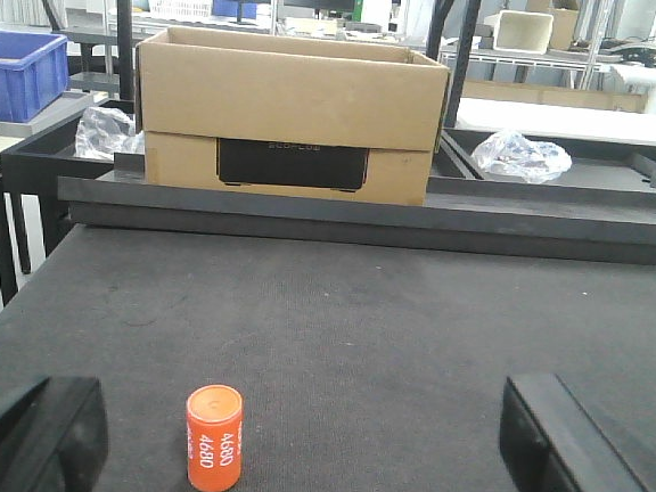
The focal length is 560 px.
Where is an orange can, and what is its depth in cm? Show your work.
Position in the image: (214, 407)
Endpoints: (188, 439), (240, 439)
Size in pixels = 240 - 188 = 52 px
Actual size ≈ 4.3 cm
Depth = focal length * actual size / size in pixels = 560 * 4.3 / 52 = 46.3 cm
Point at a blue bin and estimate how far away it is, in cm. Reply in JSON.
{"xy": [24, 67], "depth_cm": 139.6}
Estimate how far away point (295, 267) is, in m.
0.85
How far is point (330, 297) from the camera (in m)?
0.78
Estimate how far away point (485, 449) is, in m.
0.56
